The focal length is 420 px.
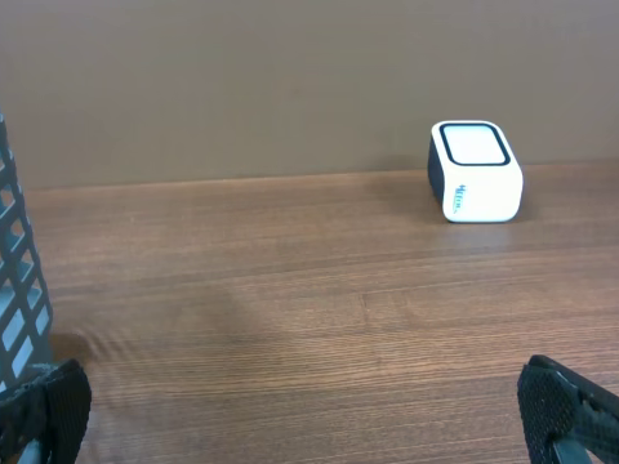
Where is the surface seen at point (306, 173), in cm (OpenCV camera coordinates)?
(-0.5, -8.7, 62.2)

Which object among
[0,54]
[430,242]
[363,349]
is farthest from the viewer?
[0,54]

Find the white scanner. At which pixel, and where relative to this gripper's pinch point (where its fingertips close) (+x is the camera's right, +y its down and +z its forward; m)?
(476,173), offset (0.189, -0.100, 0.375)

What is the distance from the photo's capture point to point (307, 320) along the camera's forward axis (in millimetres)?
355

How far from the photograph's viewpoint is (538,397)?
0.282ft

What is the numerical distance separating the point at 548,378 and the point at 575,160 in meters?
0.687

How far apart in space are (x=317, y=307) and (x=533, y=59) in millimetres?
464

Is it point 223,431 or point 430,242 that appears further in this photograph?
point 430,242

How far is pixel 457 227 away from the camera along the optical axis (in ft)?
1.583

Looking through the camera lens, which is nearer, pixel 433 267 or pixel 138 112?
pixel 433 267

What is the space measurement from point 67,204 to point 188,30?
0.904 ft

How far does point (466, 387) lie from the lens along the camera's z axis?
11.58 inches

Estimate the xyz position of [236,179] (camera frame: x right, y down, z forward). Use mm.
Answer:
(-106, -76, 607)

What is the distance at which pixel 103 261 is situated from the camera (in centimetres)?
43.5

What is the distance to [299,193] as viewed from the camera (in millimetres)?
566

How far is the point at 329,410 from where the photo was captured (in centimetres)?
27.9

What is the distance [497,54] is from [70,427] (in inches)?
24.60

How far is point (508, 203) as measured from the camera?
47.6cm
